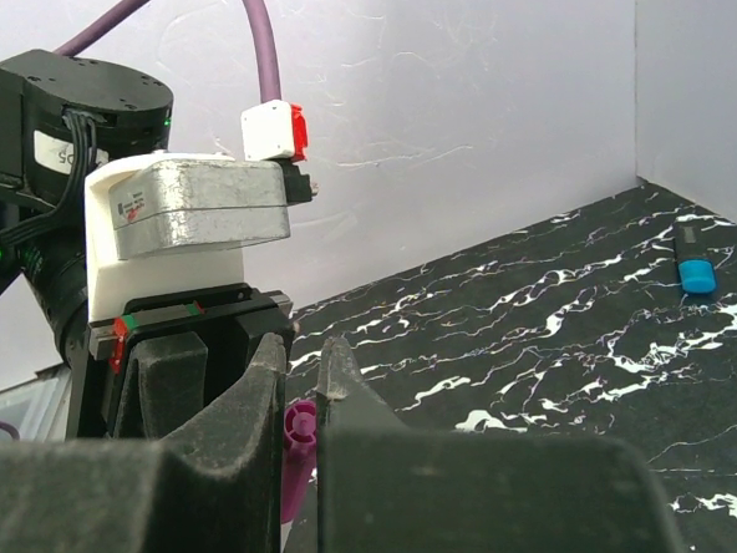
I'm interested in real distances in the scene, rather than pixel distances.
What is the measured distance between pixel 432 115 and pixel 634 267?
0.273m

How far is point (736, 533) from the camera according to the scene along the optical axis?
0.338 m

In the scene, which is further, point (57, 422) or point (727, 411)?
point (57, 422)

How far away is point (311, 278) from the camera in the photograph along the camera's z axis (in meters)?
0.680

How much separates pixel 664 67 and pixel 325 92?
38.0cm

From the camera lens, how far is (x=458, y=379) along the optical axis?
500 millimetres

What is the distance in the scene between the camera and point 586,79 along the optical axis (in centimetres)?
65.6

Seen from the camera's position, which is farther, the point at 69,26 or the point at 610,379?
the point at 69,26

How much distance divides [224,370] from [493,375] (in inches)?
13.53

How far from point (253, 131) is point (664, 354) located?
42.2 centimetres

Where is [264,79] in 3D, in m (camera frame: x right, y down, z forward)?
(-0.036, -0.067, 0.182)

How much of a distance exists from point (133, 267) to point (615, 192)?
27.93 inches

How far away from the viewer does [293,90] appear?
0.579 metres

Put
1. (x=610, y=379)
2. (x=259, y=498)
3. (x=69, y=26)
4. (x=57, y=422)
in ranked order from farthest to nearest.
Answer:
(x=57, y=422) > (x=69, y=26) > (x=610, y=379) > (x=259, y=498)

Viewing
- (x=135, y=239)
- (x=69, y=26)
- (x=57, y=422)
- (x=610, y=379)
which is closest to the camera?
(x=135, y=239)

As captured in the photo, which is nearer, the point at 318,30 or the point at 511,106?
the point at 318,30

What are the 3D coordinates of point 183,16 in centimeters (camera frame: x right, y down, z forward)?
(-18.2, -25.5, 52.2)

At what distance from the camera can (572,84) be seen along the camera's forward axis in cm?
65.4

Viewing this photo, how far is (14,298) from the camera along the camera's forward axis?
0.625m

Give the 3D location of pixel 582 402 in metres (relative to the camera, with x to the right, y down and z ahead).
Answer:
(0.172, 0.102, 0.444)

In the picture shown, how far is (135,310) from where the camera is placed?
17.4cm

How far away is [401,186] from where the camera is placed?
663 millimetres

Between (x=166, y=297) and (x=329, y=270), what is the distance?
1.661ft
